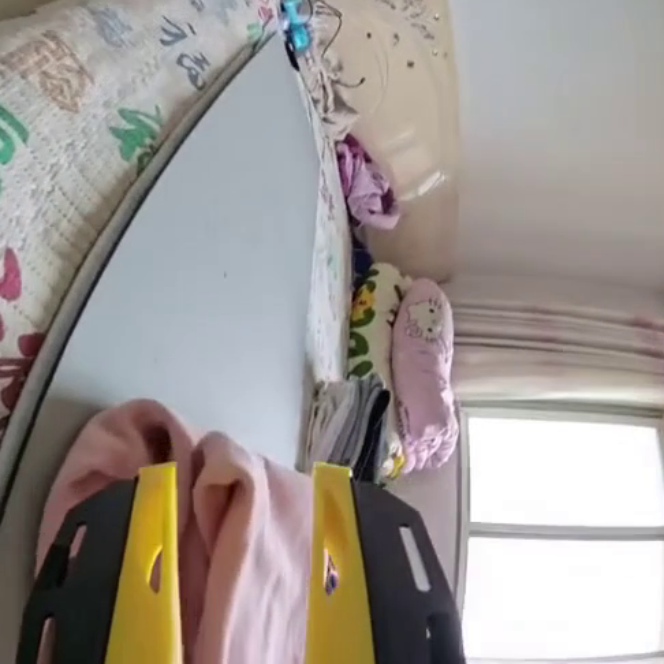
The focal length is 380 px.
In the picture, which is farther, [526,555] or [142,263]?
[526,555]

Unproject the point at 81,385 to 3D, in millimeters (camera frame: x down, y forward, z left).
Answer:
(20, 164, 124)

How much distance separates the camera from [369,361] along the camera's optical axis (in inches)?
56.02

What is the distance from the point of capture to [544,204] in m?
1.975

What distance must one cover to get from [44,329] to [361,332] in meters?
1.348

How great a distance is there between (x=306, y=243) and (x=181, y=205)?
1.681ft

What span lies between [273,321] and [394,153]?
1.509 metres

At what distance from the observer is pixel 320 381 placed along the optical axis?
78.0cm

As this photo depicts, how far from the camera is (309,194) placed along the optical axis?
90.4cm

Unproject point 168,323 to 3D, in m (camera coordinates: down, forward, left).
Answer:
(-0.011, 0.261, 0.114)

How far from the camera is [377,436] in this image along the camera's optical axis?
0.746 meters

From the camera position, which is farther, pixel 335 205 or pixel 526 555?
pixel 526 555

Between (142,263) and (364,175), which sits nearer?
(142,263)

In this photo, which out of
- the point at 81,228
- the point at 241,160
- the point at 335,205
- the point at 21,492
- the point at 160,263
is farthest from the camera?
the point at 335,205

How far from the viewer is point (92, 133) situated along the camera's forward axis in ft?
0.708

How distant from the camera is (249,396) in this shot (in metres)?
0.400

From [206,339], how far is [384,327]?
1.270 m

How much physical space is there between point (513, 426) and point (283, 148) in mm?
1934

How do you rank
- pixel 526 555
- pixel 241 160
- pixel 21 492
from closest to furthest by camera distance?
pixel 21 492
pixel 241 160
pixel 526 555

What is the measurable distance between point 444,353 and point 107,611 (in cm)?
155.9

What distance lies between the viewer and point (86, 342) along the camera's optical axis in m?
0.175

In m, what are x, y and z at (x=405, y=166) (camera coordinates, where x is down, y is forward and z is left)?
(-0.785, 1.796, -0.358)

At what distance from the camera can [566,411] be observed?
6.616 ft
